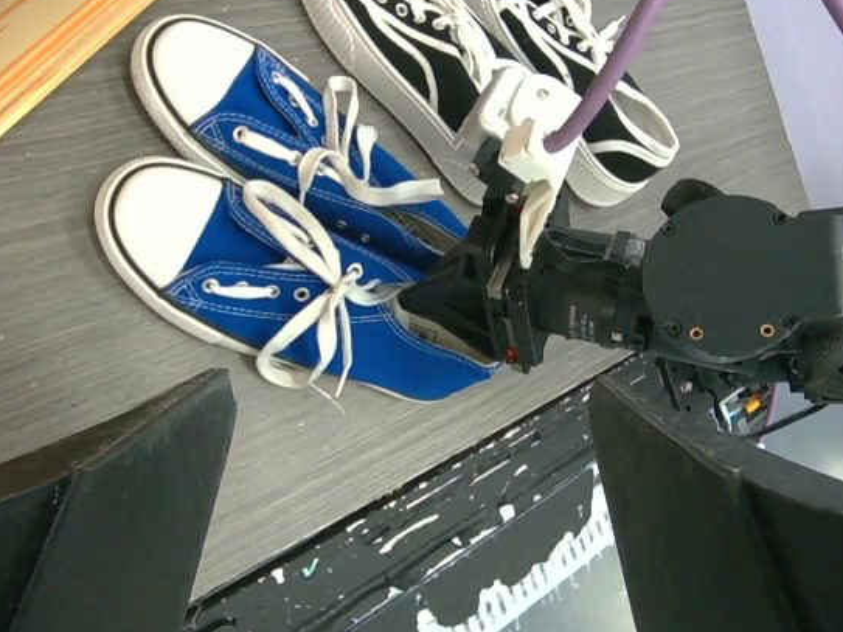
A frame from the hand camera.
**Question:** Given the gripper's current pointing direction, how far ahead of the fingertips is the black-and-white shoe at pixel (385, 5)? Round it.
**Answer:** About 34 cm

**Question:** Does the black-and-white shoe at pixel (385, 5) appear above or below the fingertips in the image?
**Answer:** Above

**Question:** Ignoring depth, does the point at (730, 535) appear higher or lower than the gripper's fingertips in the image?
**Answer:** Lower

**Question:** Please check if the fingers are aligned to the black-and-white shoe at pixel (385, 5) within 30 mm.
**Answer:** No

